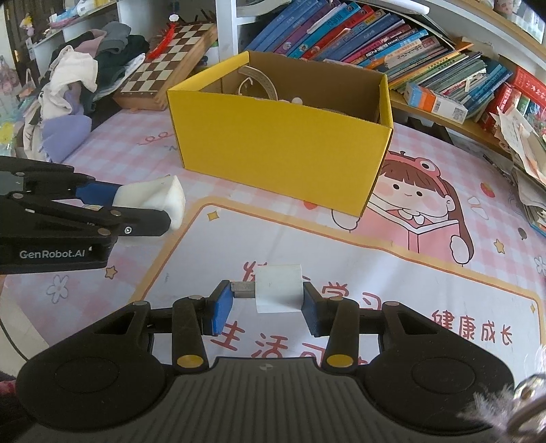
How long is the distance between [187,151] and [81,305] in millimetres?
223

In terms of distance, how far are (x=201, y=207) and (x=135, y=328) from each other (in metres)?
0.231

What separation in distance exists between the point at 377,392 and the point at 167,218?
6.10 inches

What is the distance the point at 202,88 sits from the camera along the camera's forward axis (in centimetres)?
29.5

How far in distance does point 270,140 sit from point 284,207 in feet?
0.261

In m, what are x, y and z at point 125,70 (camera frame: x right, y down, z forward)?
(-0.337, -0.381, 0.467)

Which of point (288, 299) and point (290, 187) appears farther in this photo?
point (290, 187)

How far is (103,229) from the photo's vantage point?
0.106 meters

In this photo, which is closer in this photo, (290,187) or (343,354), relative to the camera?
(343,354)

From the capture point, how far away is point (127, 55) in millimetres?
483

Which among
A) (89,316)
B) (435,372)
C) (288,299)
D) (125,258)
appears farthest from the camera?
(125,258)

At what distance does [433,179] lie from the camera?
33.3cm

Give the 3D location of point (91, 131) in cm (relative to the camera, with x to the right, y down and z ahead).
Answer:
(-37.5, -20.8, 43.4)

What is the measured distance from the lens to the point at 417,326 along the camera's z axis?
70mm

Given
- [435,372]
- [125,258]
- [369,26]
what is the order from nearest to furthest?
1. [435,372]
2. [125,258]
3. [369,26]

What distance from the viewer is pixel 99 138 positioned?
0.411m

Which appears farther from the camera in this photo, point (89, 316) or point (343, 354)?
point (89, 316)

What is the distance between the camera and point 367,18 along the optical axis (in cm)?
37.2

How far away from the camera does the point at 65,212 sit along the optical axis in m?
0.096

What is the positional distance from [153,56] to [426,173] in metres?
0.625

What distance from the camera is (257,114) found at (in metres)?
0.227

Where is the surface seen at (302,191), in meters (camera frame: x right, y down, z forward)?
(0.043, -0.040, 0.282)

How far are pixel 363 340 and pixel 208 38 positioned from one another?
0.656 metres
